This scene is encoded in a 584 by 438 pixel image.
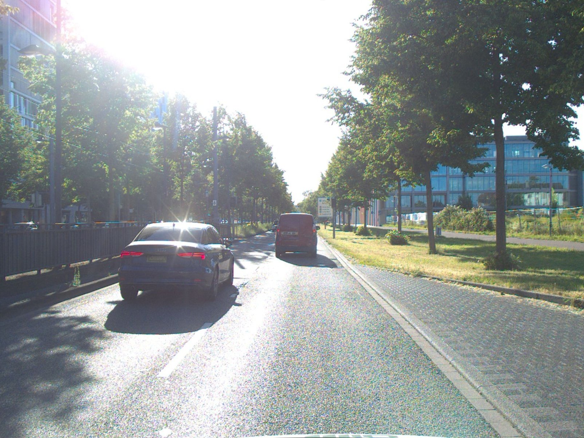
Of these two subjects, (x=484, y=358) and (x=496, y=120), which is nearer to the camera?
(x=484, y=358)

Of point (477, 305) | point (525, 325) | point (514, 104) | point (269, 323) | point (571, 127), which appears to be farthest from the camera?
point (571, 127)

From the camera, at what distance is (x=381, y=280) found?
15.0 meters

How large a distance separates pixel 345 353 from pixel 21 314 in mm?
5437

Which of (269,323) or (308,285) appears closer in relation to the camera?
(269,323)

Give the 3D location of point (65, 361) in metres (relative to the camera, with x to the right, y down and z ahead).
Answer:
(-2.48, 1.49, 6.60)

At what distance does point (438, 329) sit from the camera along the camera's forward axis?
26.6 feet

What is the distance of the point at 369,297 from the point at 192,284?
13.2 ft

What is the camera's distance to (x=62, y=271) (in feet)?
42.3

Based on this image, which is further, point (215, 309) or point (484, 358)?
point (215, 309)

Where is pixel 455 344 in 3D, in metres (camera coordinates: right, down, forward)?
(2.00, 1.47, 7.14)

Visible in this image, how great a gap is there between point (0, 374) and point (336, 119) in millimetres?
23216

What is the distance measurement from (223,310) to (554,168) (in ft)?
41.8

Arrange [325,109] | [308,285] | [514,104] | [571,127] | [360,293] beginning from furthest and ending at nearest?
[325,109], [571,127], [514,104], [308,285], [360,293]

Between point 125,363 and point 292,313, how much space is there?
153 inches

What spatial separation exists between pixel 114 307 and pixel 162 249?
5.15ft

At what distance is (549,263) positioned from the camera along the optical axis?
61.6 ft

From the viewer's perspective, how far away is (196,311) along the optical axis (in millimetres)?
10107

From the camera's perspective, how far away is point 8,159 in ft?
196

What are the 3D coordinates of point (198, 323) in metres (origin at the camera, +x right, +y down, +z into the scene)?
(-1.41, 1.50, 9.01)

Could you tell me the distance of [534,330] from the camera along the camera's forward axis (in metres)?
7.72

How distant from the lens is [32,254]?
11402 mm

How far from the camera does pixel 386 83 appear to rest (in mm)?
18564
